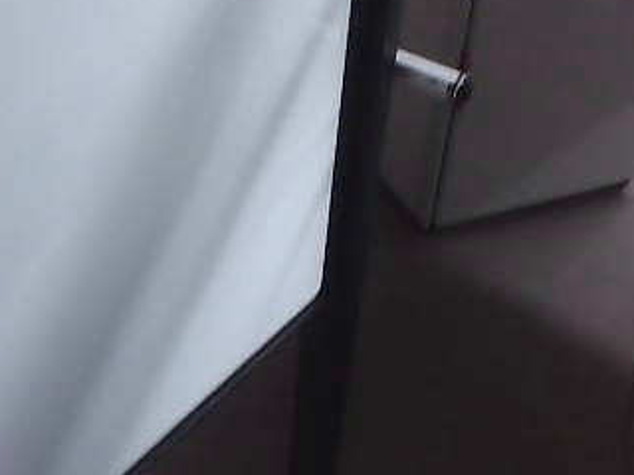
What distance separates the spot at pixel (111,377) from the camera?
472 mm
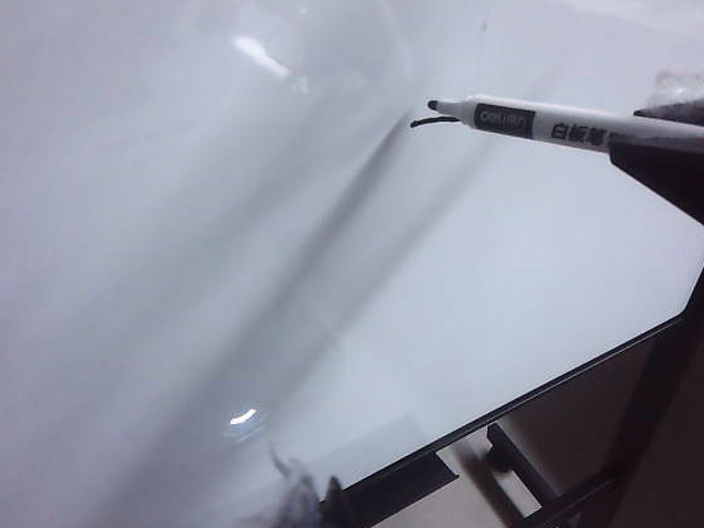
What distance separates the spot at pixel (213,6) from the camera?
219 mm
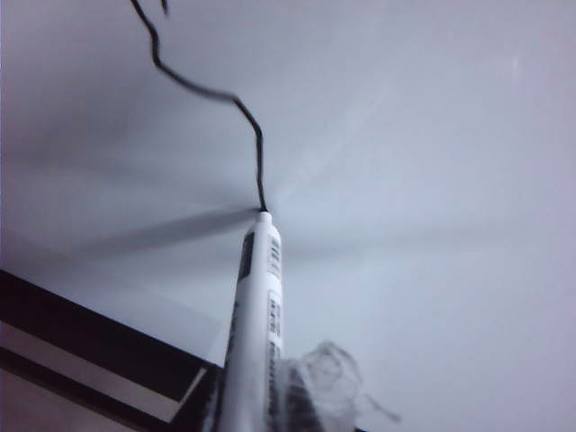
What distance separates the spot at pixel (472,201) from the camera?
148 mm
